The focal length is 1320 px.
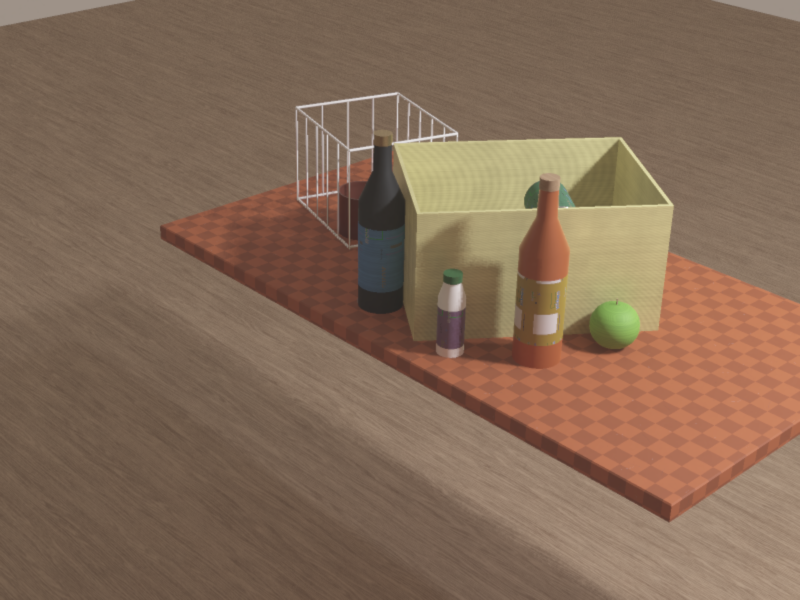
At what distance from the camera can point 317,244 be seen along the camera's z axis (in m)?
2.410

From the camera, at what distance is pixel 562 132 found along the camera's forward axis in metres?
5.181

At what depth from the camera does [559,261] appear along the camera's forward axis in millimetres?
1949

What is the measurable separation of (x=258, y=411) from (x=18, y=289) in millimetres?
1006

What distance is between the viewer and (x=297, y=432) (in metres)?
3.256

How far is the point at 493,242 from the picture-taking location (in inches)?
80.09

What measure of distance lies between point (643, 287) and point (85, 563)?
138.4 cm

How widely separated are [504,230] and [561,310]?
0.151 metres

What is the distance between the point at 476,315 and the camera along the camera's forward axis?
6.858 ft

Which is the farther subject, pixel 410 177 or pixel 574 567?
pixel 574 567

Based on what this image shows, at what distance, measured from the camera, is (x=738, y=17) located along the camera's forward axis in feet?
22.072

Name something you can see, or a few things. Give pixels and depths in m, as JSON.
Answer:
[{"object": "bottle", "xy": [381, 234], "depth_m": 2.110}]

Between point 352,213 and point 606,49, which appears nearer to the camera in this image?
point 352,213

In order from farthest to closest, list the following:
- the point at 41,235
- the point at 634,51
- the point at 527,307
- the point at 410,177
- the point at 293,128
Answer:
the point at 634,51 > the point at 293,128 > the point at 41,235 > the point at 410,177 > the point at 527,307

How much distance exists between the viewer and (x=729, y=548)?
9.459ft

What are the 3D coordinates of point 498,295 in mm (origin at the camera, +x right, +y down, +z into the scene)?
(155, -7, 2078)

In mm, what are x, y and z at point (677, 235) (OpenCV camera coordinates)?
(910, -212, 4339)

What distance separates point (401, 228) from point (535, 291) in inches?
10.73
